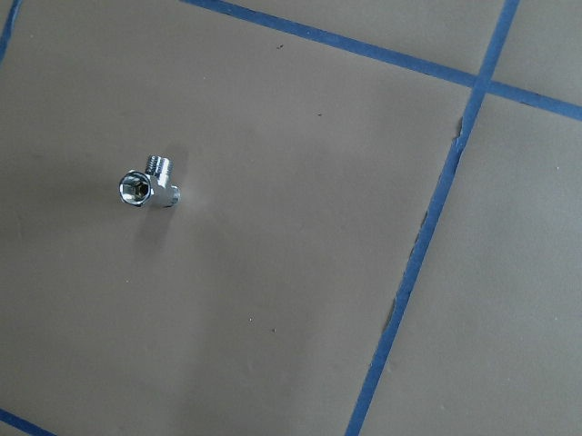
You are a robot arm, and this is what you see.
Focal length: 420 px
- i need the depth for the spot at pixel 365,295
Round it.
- 13 in
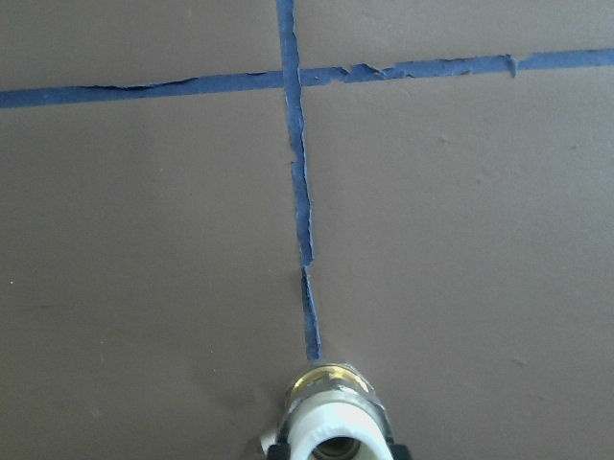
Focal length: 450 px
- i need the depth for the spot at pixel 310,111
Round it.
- 10 in
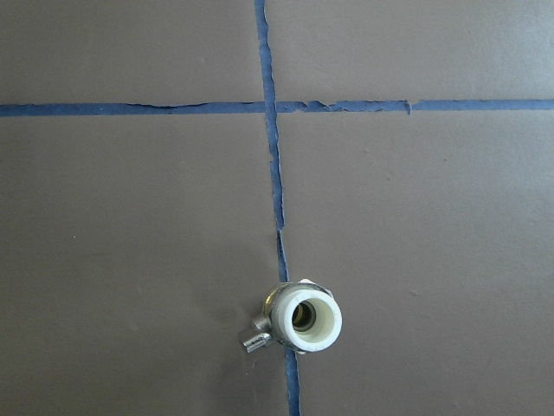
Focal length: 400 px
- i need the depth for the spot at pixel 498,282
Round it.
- 14 in
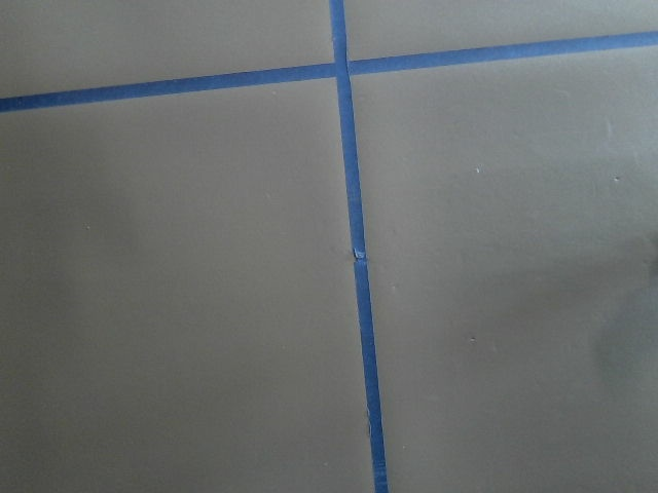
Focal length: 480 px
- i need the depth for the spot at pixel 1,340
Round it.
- 14 in
